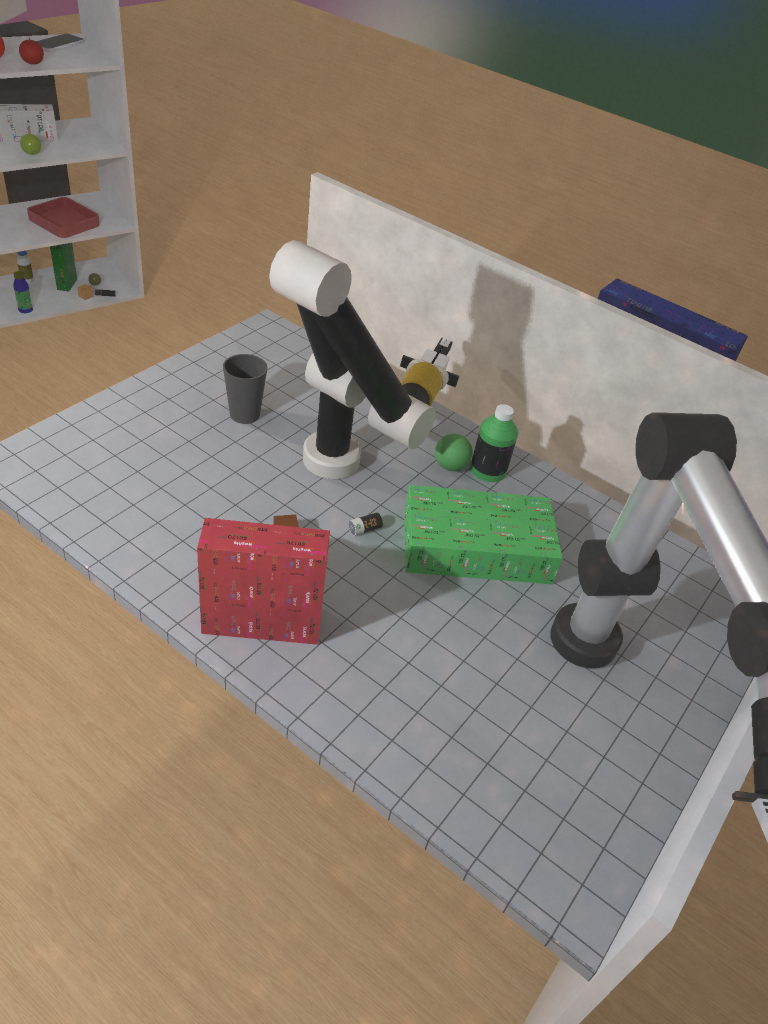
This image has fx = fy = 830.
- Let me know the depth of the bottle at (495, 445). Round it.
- Depth: 1.4 metres.
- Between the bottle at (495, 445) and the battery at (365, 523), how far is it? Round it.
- About 0.3 metres apart.
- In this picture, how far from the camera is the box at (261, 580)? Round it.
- The camera is 1.1 metres from the box at (261, 580).
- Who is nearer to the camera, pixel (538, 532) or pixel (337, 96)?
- Pixel (538, 532) is closer.
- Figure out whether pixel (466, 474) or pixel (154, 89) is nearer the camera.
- Pretty sure it's pixel (466, 474).
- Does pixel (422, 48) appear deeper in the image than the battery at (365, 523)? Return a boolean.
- true
